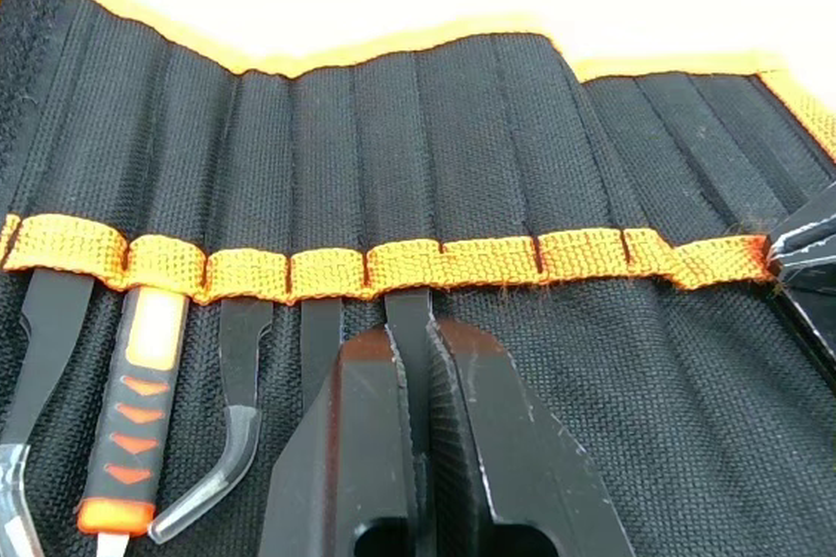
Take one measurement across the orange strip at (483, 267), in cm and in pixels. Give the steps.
Physical size: about 14.0 cm
Endpoints: (5, 256), (769, 275)
Size in the image = sqrt((769 - 5)^2 + (275 - 256)^2) = 764 px
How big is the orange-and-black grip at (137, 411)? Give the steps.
Physical size: about 3.9 cm
Endpoints: (112, 532), (164, 291)
Size in the image = sqrt((164 - 112)^2 + (532 - 291)^2) = 247 px
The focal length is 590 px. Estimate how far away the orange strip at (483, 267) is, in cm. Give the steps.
Depth = focal length * physical size / size in the image = 590 * 14.0 / 764 = 10.8 cm
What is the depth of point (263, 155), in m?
0.126
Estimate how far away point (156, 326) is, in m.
0.098
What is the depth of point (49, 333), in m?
0.093
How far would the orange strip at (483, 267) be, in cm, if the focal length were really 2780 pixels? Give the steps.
Depth = focal length * physical size / size in the image = 2780 * 14.0 / 764 = 50.9 cm
